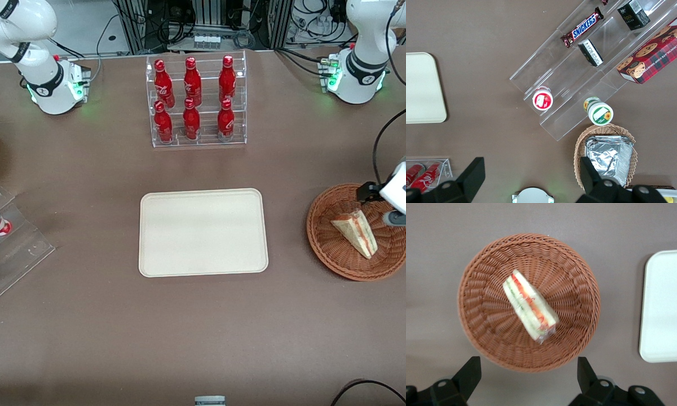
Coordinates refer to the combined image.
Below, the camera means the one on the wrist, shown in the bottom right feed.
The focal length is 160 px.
how far is the hand from the sandwich at (529, 306) at the finger tips
Give it in cm.
Answer: Approximately 13.8 centimetres.
What is the lateral distance, with direction, from the gripper tips to the basket at (487, 330) in cm?
Answer: About 11.8 centimetres left.
